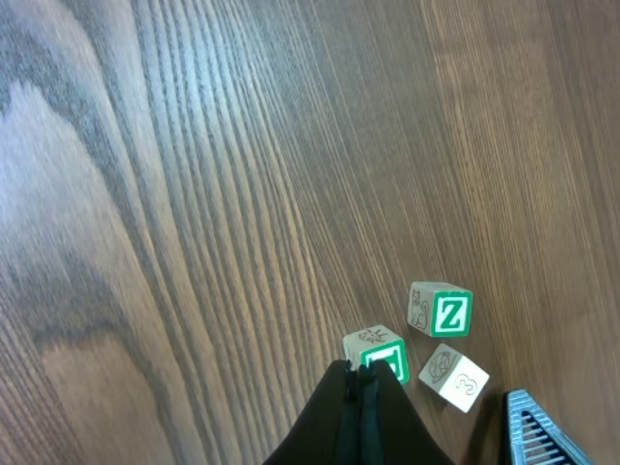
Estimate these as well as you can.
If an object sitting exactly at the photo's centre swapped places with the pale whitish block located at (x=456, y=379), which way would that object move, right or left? Right
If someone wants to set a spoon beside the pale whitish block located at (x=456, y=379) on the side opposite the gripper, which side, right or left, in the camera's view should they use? Right
